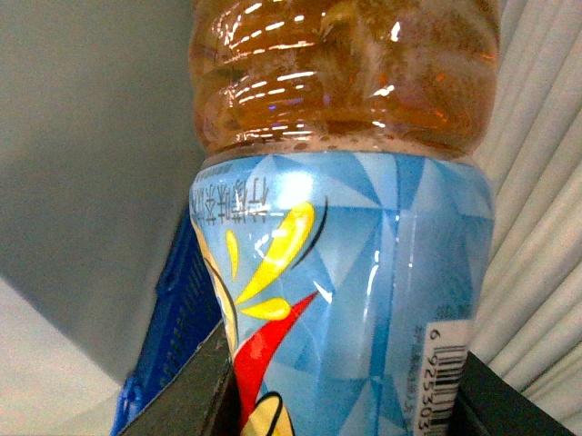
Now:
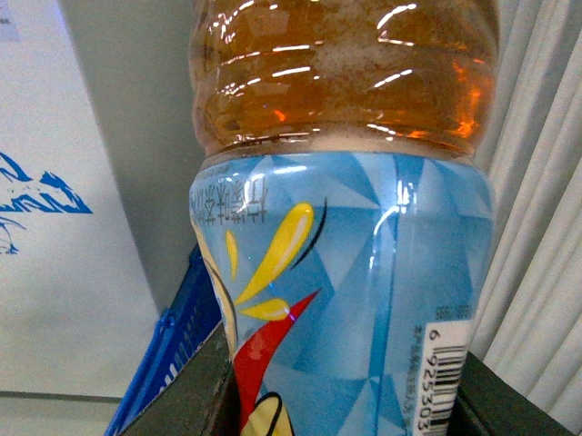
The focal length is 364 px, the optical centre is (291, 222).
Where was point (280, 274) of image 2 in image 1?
moved
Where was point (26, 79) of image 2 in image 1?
out of view
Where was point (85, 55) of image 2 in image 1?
out of view
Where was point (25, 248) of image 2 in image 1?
out of view
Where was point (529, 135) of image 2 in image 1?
out of view
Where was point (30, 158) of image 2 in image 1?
out of view
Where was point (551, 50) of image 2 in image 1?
out of view
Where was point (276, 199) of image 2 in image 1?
moved
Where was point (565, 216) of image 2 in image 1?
out of view
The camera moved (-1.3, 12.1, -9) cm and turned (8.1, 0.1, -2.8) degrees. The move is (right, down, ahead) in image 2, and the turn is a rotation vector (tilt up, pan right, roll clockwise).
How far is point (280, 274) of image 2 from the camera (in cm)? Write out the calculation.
Match in image 1: it moved, so can't triangulate
Depth by eye ~ 6.3 cm
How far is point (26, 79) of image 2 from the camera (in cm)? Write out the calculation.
Match in image 1: out of view, so can't triangulate
Depth by eye ~ 29.3 cm
